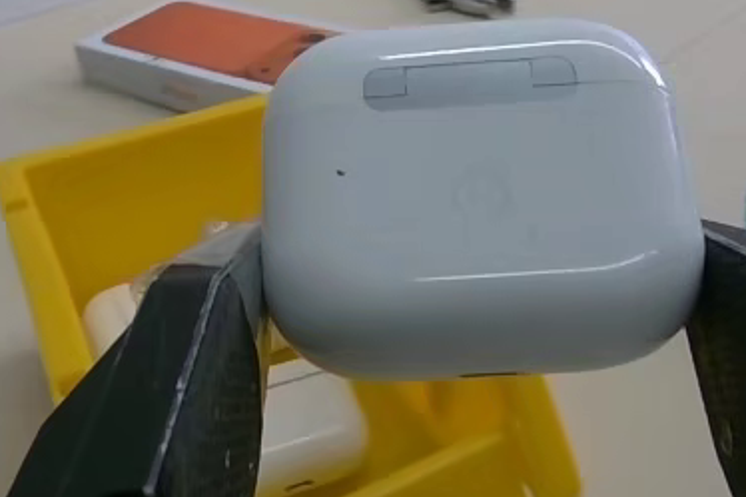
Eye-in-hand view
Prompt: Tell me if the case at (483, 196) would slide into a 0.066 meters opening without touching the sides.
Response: Yes.

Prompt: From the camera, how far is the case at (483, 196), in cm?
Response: 9.2

